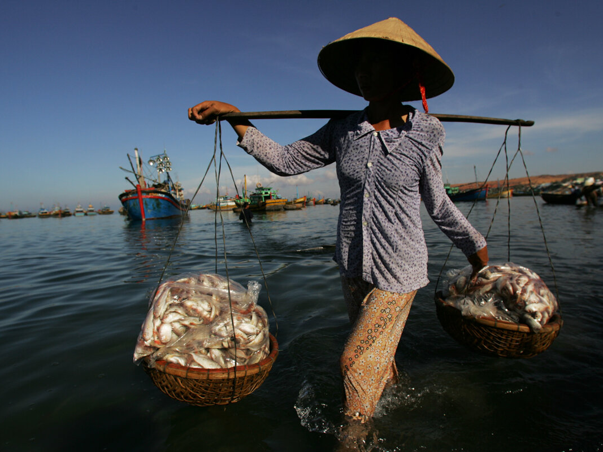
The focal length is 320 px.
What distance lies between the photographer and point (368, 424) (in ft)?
5.16

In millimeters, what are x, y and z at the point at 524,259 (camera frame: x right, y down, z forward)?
(4243, 638, 6027)

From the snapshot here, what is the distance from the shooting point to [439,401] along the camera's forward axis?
2.09 metres

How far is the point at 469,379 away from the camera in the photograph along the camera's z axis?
2.35 meters

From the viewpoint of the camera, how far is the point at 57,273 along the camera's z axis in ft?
20.5

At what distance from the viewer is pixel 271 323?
3549 mm

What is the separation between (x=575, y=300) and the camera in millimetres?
3810

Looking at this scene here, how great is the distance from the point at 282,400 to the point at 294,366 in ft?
1.51

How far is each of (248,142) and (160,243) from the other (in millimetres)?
10440

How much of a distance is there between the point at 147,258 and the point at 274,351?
716 centimetres

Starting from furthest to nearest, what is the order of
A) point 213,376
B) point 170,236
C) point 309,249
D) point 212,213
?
point 212,213
point 170,236
point 309,249
point 213,376

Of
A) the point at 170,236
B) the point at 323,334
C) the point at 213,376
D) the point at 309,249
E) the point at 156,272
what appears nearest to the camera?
the point at 213,376

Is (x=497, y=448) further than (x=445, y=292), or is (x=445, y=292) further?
(x=445, y=292)

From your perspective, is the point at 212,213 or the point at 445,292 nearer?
the point at 445,292

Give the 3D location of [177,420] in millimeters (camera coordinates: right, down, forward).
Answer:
(-762, 1194, 1982)

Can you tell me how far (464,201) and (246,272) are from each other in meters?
41.4

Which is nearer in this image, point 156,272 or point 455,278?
point 455,278

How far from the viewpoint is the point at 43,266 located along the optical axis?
705cm

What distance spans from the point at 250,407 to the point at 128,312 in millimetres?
2464

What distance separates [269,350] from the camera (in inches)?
71.0

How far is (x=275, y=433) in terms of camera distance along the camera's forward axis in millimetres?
1859

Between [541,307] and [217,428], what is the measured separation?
2.03m

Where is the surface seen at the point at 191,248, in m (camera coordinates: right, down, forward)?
(-3.28, 0.66, 9.61)
